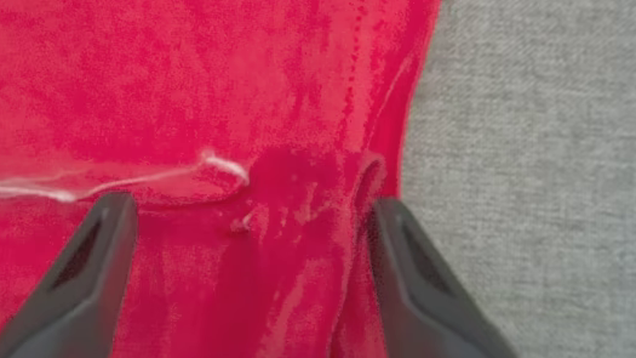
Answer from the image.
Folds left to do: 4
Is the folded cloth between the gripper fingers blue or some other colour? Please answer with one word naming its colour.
Red
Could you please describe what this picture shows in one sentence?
A close-up shows two dark gripper fingers on either side of a fold in a bright red, velvety cloth, which lies on a grey woven surface.
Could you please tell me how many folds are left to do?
There are 4 folds left to do.
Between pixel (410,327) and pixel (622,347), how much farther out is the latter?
3.0 centimetres
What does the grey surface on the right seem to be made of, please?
Woven fabric
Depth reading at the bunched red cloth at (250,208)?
11.6 centimetres
